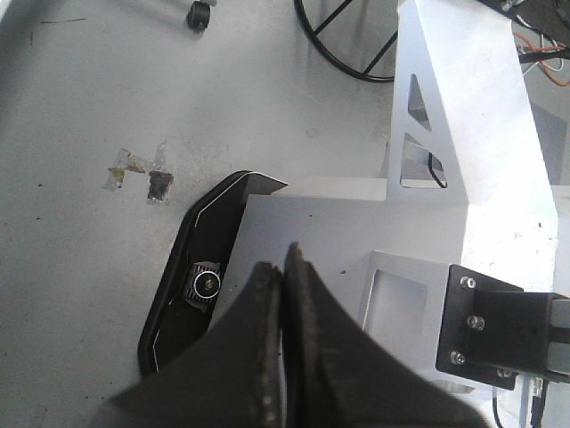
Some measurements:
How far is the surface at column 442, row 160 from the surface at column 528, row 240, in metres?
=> 0.131 metres
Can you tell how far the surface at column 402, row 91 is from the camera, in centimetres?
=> 41.8 centimetres
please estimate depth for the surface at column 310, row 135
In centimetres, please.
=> 113.9 centimetres
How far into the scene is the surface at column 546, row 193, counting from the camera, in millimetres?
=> 467 millimetres
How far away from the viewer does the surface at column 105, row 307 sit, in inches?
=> 35.1 inches
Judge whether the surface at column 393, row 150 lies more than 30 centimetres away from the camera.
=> Yes
